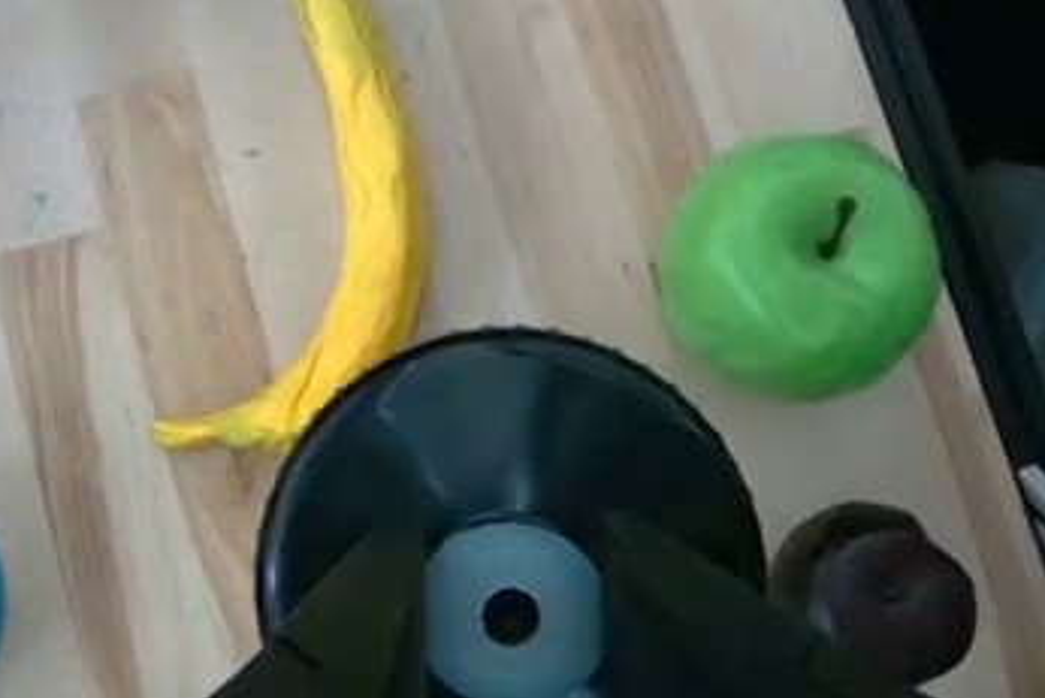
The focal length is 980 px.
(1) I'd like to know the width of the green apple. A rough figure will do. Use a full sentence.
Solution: The green apple has a width of 77 mm.
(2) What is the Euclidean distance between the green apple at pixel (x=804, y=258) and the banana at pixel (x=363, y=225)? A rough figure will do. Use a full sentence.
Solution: The 3D distance between the green apple and the banana comes to 130 mm.
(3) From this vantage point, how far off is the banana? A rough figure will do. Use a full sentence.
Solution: The depth of the banana is 306 mm.
